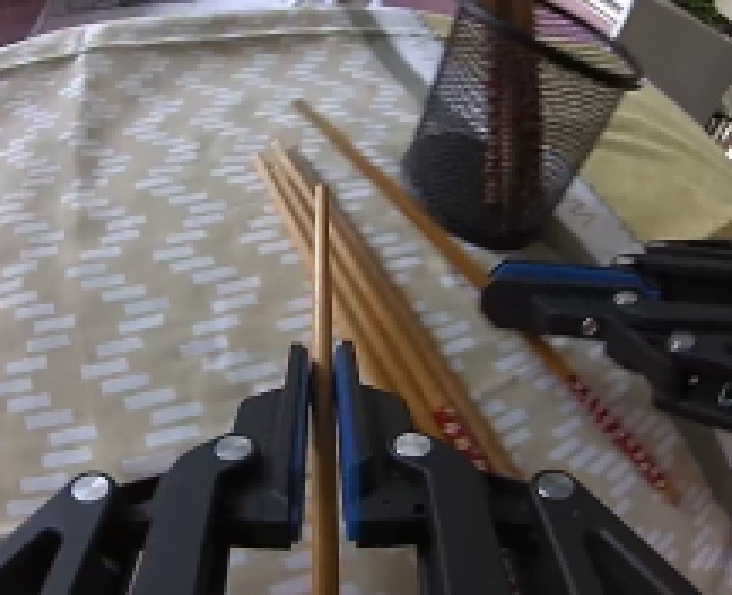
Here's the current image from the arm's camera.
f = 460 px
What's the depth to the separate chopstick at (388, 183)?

221 millimeters

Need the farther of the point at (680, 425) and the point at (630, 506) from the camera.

the point at (680, 425)

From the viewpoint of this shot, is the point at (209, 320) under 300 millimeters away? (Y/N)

Y

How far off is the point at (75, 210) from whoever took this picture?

164 millimeters

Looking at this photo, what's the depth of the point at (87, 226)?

163 millimeters

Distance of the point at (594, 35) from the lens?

179 millimeters

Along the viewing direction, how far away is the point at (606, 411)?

173 millimeters

